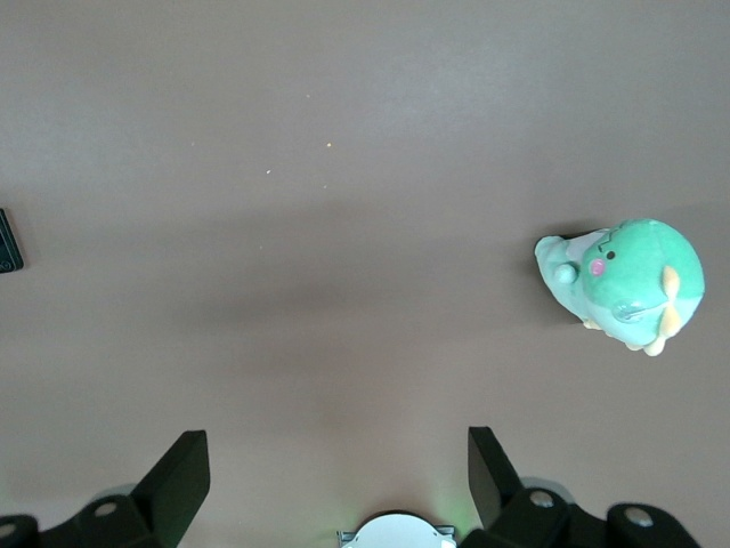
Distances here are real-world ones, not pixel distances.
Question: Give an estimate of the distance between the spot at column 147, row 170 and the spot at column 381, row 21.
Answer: Best guess: 338 mm.

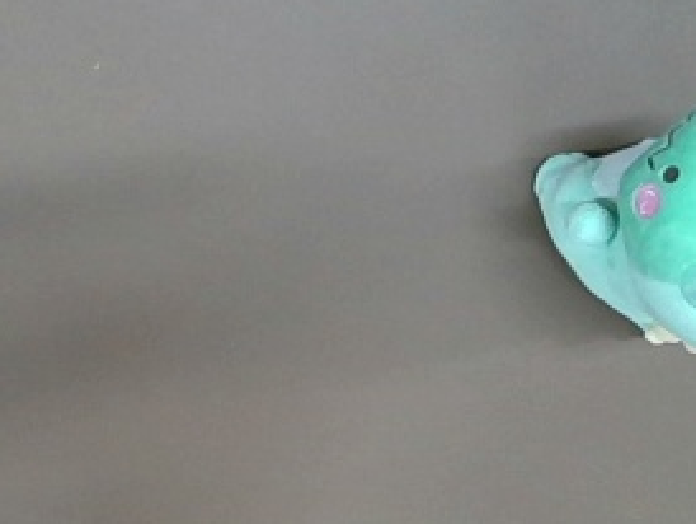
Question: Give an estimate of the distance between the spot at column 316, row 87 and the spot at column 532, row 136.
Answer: Best guess: 136 mm.

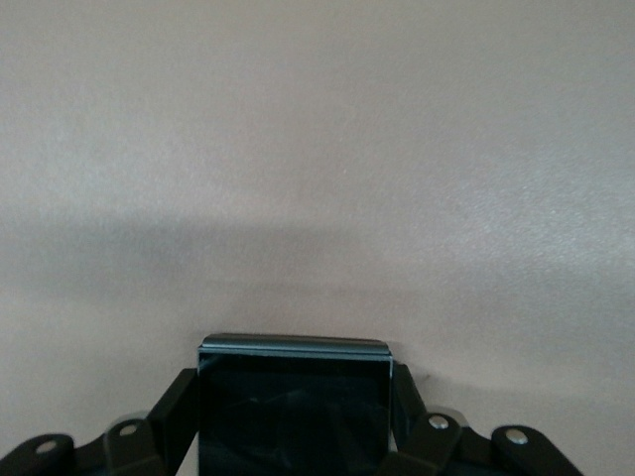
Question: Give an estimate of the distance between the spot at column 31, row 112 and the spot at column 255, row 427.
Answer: Best guess: 163 mm.

